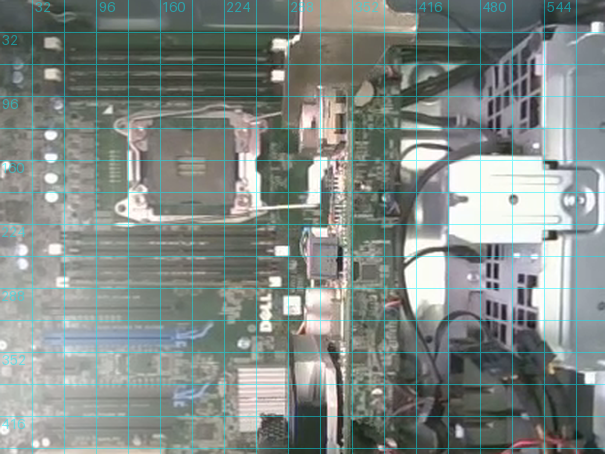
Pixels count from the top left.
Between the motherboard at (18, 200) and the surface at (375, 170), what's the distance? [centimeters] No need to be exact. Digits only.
24
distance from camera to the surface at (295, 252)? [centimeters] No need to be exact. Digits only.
39
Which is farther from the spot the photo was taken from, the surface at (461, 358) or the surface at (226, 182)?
surface at (226, 182)
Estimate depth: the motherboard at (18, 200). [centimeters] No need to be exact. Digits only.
39
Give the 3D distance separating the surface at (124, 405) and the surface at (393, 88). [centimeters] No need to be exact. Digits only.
29
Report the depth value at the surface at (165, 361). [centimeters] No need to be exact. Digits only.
39
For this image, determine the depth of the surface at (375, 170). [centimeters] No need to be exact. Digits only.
40
